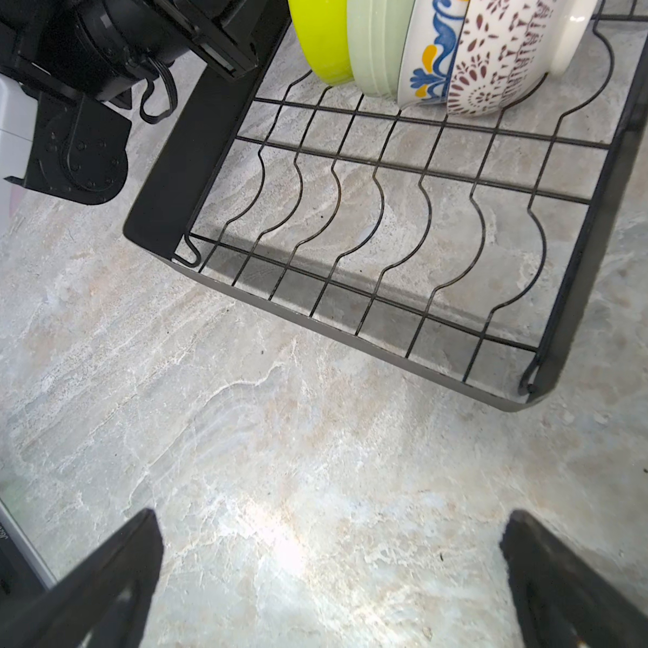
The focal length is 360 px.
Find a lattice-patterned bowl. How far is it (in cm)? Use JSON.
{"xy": [496, 61], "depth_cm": 20.2}
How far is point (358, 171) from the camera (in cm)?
29.3
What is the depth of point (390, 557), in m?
0.22
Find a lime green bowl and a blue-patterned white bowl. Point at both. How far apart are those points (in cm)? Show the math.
Lime green bowl: at (324, 39), depth ≈ 22.1 cm
Blue-patterned white bowl: at (429, 72), depth ≈ 21.0 cm
Offset in the image plane ≈ 6.7 cm
Depth offset = 22.1 - 21.0 = 1.1 cm
Distance = sqrt(offset in the image plane^2 + depth offset^2) = sqrt(6.7^2 + 1.1^2) = 6.8 cm
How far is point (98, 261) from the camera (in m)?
0.38
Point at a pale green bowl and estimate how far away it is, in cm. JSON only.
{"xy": [373, 50], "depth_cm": 21.2}
